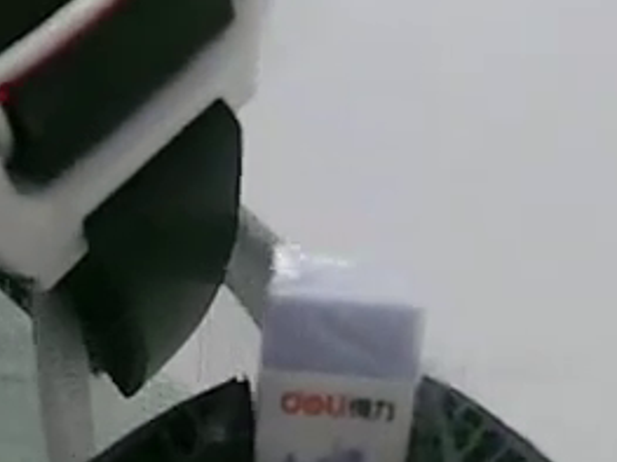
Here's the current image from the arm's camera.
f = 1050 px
The distance from the surface at (585, 329) to the surface at (432, 198) is 0.106 metres.
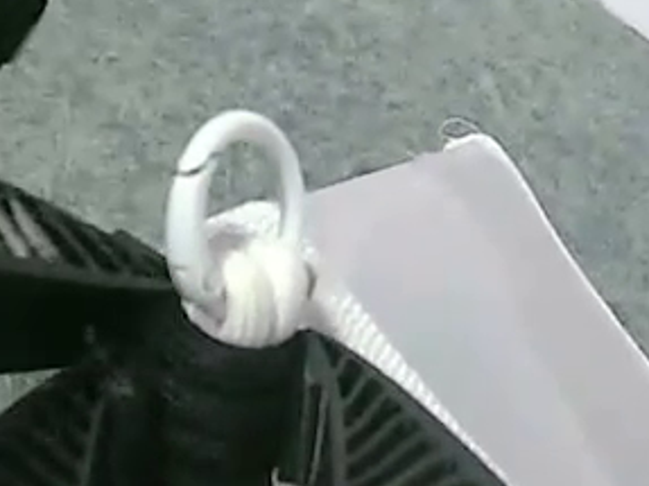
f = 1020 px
The distance from the surface at (87, 154) to the surface at (390, 403) is 0.223 metres.
